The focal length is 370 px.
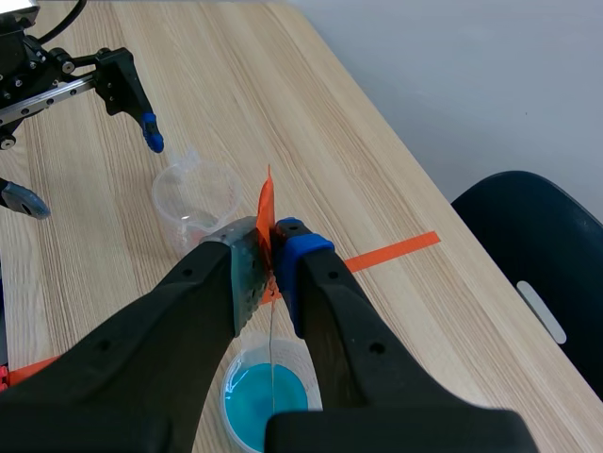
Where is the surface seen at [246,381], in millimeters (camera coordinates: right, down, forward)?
(-61, 159, 372)

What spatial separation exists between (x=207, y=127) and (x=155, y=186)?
212 mm

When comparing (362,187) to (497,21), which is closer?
(362,187)

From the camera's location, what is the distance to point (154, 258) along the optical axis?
1.429ft

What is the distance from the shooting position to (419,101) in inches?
38.96

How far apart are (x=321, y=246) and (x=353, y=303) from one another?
1.15 inches

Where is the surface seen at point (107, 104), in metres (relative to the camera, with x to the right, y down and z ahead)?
(-0.181, -0.109, 0.333)

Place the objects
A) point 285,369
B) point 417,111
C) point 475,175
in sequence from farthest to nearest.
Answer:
point 475,175, point 417,111, point 285,369

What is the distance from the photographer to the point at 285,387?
1.217ft

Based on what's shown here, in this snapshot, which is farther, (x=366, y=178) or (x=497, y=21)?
(x=497, y=21)

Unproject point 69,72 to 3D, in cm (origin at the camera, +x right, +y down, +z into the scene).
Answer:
(-19.0, -12.2, 29.1)

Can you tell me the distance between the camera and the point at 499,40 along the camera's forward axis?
32.39 inches

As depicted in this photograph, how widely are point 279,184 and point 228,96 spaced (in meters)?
0.200

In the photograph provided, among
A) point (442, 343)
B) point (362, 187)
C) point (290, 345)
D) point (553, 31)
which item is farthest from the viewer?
point (553, 31)

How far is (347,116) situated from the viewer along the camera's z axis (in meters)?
0.663

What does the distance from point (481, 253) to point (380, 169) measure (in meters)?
0.203

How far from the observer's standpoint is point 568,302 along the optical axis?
0.550 metres

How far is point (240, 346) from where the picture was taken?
1.316ft

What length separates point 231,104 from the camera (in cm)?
61.5

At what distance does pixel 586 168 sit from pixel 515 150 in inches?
8.05

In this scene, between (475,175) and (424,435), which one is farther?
(475,175)

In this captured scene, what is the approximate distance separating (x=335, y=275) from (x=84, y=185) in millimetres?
480

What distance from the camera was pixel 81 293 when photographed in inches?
15.53
